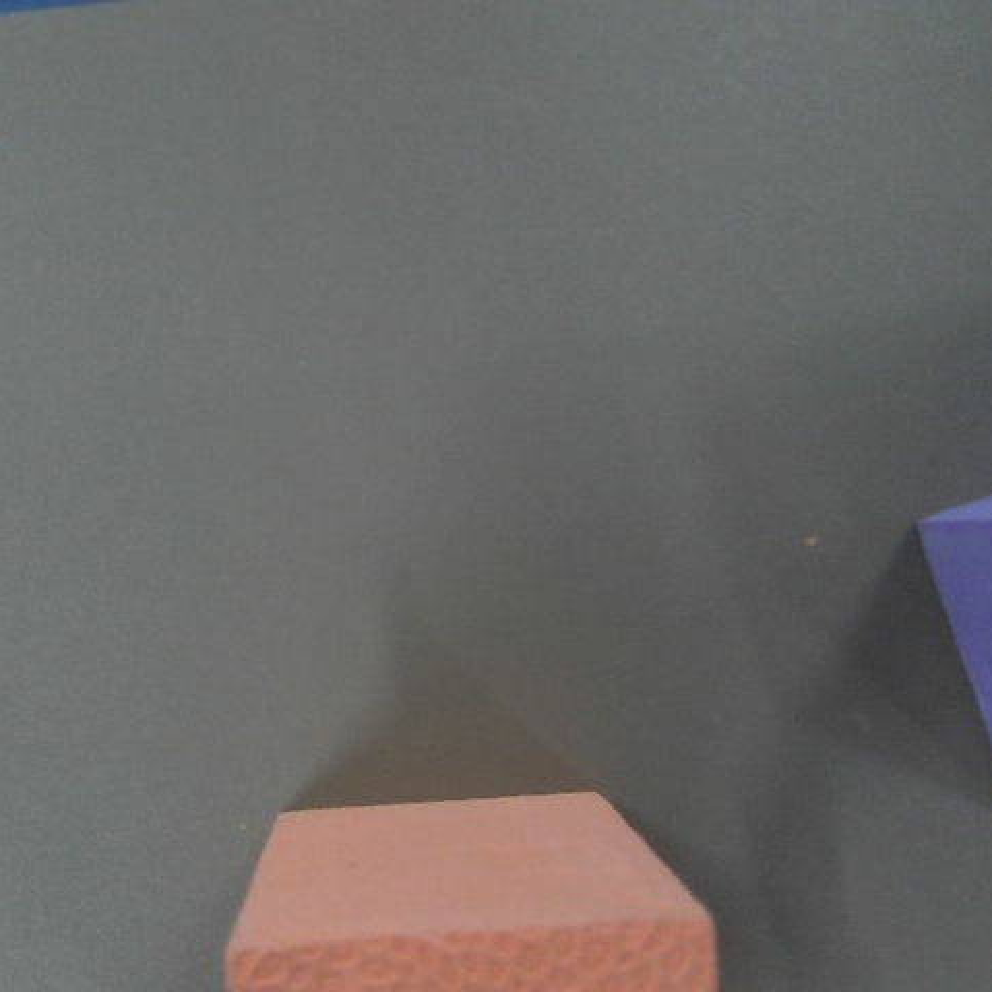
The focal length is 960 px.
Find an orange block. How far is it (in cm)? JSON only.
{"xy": [511, 893], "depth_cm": 12.8}
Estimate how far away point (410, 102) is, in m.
0.187
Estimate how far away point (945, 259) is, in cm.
18.6
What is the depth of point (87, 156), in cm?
18.7
